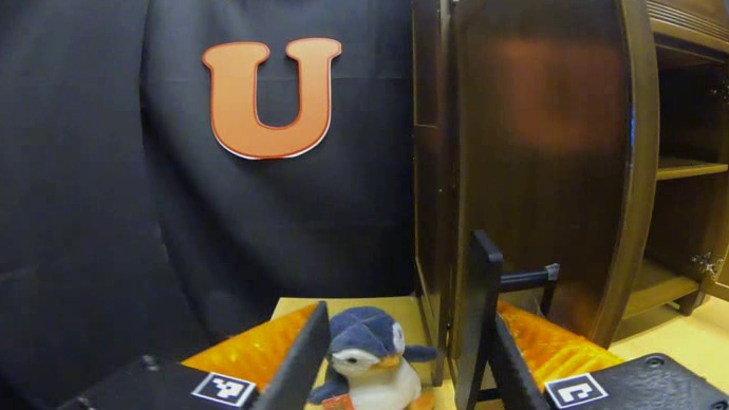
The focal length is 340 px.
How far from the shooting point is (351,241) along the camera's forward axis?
0.760 metres

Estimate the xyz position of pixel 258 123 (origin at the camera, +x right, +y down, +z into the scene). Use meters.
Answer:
(-0.228, -0.187, 0.670)

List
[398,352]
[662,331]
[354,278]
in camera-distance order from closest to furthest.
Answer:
[398,352] < [662,331] < [354,278]

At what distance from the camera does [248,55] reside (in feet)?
2.067

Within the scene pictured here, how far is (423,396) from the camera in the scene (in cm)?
40.7

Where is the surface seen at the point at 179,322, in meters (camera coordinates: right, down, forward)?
(-0.416, 0.308, 0.631)

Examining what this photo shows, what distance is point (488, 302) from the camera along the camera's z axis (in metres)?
0.114

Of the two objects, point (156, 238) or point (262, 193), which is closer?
point (156, 238)

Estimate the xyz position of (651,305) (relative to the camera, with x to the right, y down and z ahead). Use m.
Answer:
(0.478, 0.229, 0.407)

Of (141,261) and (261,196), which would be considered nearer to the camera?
(141,261)

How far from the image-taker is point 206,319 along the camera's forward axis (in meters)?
0.750

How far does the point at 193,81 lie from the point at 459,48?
58.1cm

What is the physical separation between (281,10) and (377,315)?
27.57 inches

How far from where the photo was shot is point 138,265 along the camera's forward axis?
54.8 centimetres

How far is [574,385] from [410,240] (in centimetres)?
70.5

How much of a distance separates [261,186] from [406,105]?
37.1 centimetres

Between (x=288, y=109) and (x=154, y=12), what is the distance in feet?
1.415

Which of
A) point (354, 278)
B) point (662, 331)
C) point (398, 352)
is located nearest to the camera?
point (398, 352)

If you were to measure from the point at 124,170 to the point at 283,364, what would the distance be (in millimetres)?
613

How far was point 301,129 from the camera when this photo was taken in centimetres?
68.5

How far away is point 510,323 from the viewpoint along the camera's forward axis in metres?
0.115

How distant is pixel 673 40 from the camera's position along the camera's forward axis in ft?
0.885
